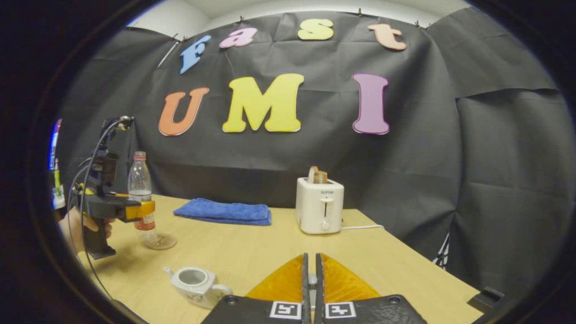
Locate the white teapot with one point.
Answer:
(194, 284)

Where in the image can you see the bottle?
(139,183)

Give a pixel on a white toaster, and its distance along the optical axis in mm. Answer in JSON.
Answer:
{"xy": [320, 212], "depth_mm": 475}

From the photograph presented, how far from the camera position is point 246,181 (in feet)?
2.420

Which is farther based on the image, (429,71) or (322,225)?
(429,71)

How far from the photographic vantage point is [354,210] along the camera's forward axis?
2.317ft

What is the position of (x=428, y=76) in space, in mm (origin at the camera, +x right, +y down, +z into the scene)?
(604, -465, 523)

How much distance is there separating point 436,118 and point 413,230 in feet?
1.808

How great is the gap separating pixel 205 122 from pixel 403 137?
0.879 m

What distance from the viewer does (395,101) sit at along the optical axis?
0.604 metres

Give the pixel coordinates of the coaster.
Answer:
[160,241]

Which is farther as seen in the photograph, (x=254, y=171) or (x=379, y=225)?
(x=254, y=171)

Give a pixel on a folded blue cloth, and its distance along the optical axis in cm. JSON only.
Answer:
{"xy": [223, 212], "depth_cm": 57.6}

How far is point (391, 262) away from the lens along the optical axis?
0.926 feet

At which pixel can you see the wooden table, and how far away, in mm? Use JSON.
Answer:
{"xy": [268, 250], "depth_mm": 378}

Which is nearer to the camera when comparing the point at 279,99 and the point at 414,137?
the point at 414,137

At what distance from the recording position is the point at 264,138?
0.741 meters

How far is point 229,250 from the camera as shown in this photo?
35.8 centimetres

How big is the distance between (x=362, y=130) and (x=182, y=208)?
775 millimetres

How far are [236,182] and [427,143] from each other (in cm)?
81.8

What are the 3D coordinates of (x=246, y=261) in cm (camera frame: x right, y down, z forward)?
(-9.7, 23.4, 31.7)

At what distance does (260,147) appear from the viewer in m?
0.740

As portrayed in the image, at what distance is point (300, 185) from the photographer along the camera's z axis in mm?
577
